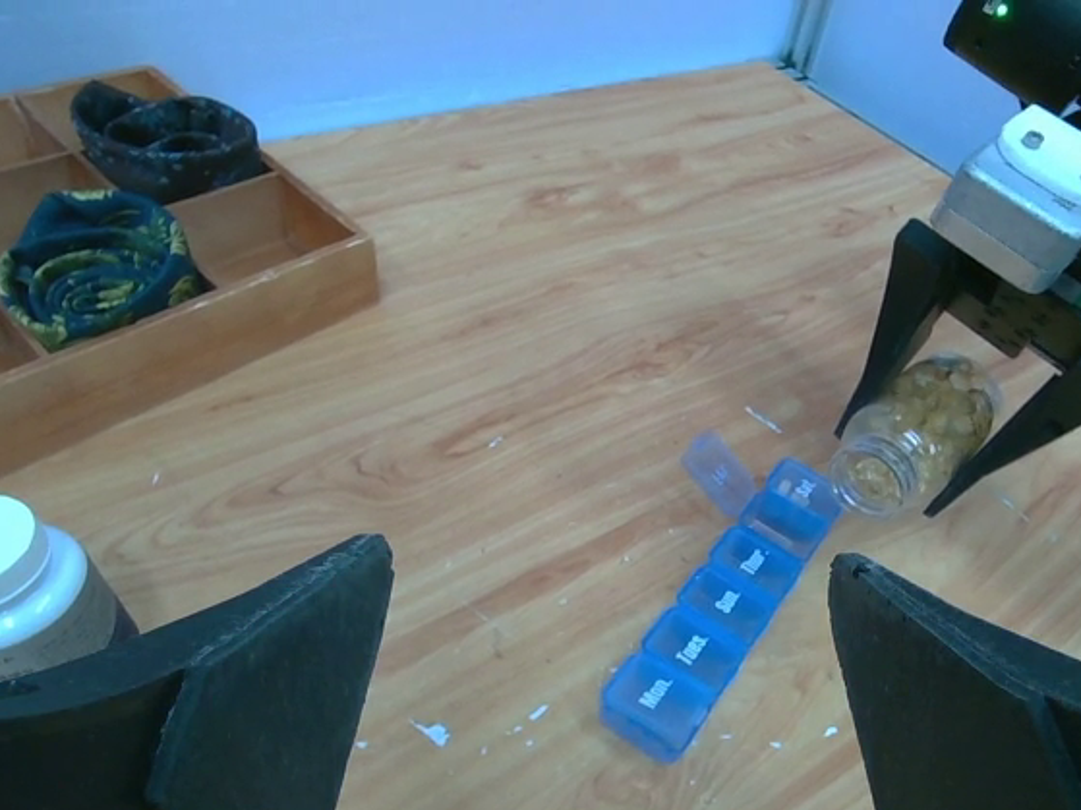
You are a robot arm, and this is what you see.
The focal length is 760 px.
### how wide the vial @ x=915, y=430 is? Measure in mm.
~46 mm.

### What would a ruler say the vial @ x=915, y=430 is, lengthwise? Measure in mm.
~90 mm.

